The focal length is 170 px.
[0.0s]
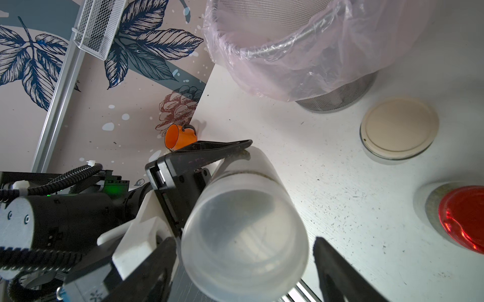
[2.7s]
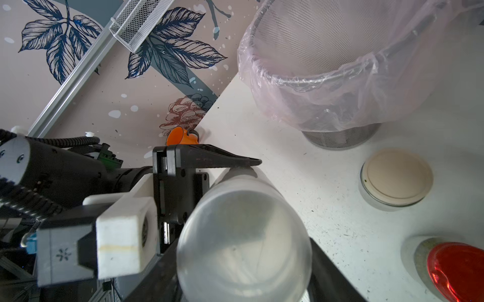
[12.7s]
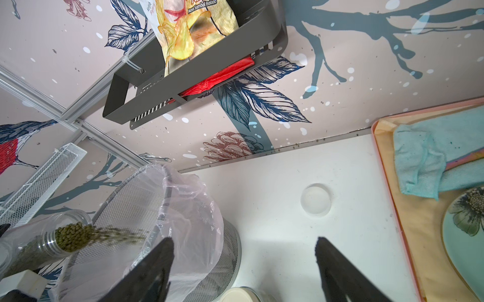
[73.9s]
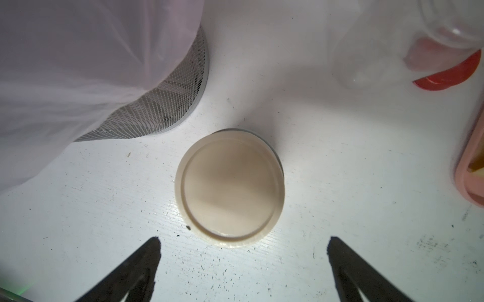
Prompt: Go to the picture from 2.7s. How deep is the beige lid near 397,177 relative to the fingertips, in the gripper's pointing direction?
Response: approximately 14.6 cm

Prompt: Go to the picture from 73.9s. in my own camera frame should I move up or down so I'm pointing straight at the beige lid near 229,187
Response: up

